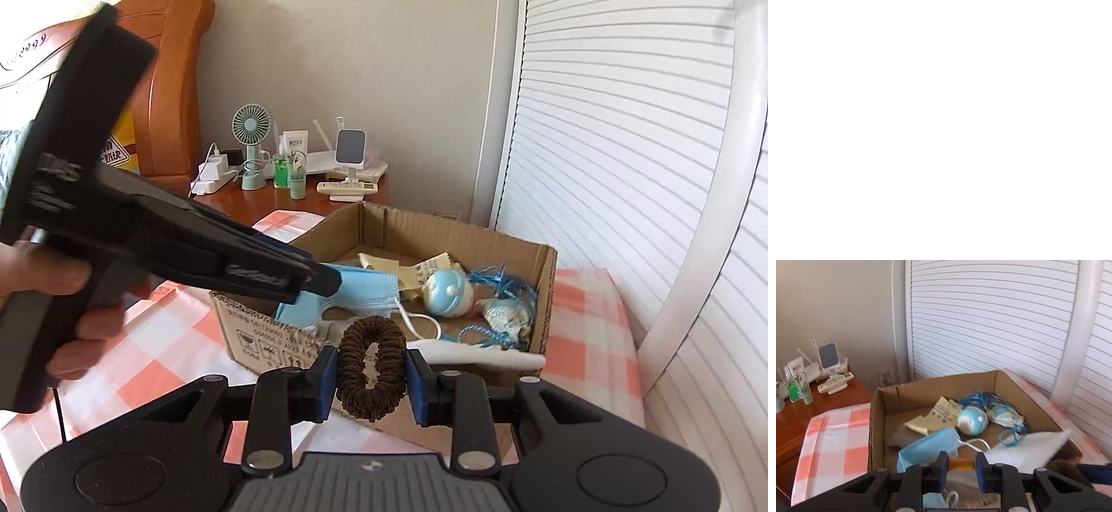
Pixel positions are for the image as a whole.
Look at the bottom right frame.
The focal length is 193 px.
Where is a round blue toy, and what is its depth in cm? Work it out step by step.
Pixel: (972, 420)
Opposite edges: (961, 431), (983, 410)
Apparent size = sqrt((983 - 961)**2 + (431 - 410)**2) = 30 px
Physical size ~ 4.8 cm
Depth = focal length * physical size / apparent size = 193 * 4.8 / 30 = 30.9 cm
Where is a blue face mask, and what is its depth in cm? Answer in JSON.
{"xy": [928, 451], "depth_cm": 24.3}
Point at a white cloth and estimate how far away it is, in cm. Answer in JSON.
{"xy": [1026, 449], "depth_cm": 22.1}
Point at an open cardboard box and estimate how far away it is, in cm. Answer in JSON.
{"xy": [938, 381], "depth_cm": 35.8}
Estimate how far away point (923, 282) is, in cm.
65.4
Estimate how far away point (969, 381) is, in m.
0.381
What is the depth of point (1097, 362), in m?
0.325
